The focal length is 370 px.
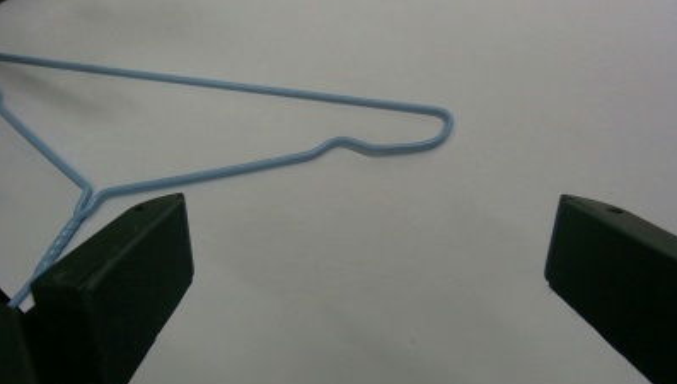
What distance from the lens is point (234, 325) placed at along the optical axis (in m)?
0.18

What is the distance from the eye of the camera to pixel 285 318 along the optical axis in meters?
0.18

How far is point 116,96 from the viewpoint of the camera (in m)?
0.27

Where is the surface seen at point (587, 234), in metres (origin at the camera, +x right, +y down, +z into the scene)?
(0.055, 0.009, 0.083)

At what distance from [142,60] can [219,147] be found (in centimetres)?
11.8

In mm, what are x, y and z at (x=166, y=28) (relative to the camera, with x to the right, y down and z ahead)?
(-145, -138, 306)

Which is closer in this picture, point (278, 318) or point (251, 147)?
point (278, 318)

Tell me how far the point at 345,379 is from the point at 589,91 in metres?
0.23

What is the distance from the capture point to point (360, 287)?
0.18m

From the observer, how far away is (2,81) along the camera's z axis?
28.2 centimetres

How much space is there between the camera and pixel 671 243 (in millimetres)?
71

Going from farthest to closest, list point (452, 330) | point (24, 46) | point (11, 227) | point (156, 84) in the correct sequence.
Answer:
point (24, 46)
point (156, 84)
point (11, 227)
point (452, 330)

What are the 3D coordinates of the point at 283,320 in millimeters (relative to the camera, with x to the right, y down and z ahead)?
(-26, 61, 177)

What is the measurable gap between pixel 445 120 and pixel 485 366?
14.2 cm

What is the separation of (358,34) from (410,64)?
5.1cm

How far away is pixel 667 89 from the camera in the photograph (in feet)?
0.79

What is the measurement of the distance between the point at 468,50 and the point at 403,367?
0.22 metres

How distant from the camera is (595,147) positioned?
22.0 centimetres

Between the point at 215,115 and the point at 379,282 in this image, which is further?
the point at 215,115

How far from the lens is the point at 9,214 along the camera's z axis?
21.7 centimetres

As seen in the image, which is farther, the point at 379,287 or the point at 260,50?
the point at 260,50

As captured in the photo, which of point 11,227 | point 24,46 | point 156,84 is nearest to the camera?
point 11,227

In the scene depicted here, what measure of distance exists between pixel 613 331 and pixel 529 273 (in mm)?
111
